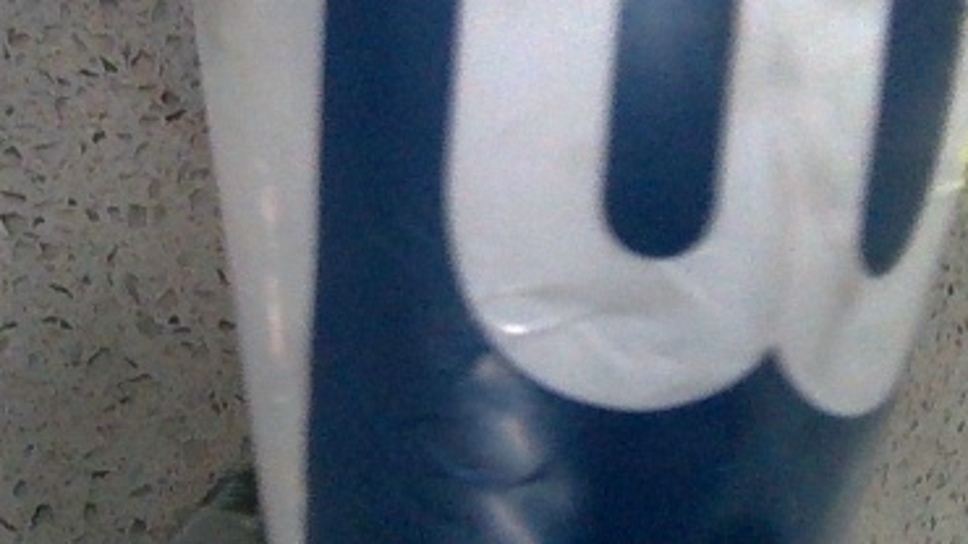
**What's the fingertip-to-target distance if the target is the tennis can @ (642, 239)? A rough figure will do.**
5 cm

